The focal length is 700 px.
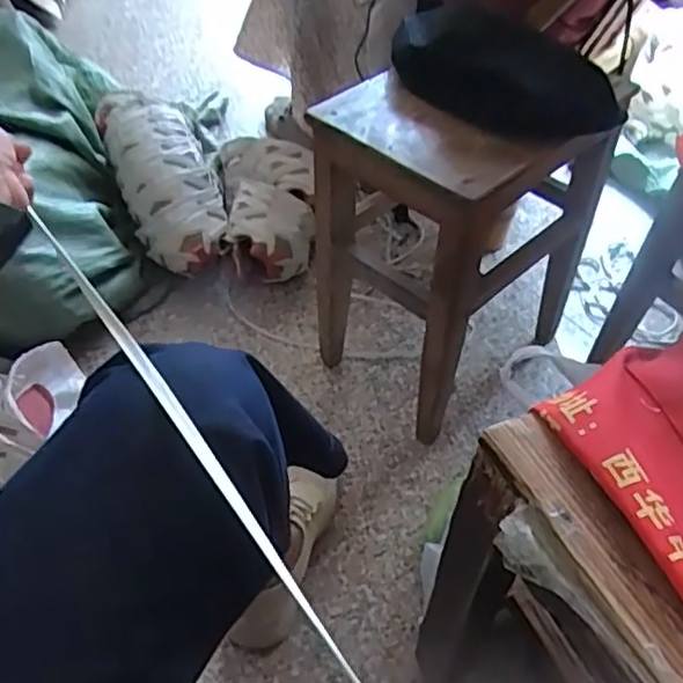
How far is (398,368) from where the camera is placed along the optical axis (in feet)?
3.52

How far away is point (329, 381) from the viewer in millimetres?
1052

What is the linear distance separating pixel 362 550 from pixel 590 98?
584mm

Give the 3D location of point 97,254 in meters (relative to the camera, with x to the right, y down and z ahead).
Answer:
(-0.368, -0.132, 1.052)

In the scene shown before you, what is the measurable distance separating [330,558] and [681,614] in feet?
1.85

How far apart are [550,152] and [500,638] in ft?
1.71

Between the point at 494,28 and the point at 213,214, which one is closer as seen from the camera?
the point at 494,28

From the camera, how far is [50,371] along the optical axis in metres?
0.97

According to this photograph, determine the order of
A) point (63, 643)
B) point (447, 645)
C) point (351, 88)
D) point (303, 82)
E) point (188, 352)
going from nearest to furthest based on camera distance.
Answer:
point (63, 643) < point (188, 352) < point (447, 645) < point (351, 88) < point (303, 82)

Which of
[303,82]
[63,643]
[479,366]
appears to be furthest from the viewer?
[303,82]

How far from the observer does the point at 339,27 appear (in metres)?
1.22

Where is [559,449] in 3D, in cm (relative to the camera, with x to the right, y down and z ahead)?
(13.3, 6.6, 42.4)

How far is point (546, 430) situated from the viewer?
17.02 inches

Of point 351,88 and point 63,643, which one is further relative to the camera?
point 351,88

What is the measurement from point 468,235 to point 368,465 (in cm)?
38.2

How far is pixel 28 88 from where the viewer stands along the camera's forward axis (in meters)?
1.06

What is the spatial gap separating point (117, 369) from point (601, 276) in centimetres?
96.0

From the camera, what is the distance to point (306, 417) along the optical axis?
609 millimetres

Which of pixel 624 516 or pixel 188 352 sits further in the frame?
pixel 188 352

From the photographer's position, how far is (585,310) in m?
1.16

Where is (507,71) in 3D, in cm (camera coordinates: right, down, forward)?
(17.0, -27.7, 71.4)

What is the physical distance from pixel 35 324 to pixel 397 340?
53.2cm

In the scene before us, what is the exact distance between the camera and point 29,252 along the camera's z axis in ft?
3.08
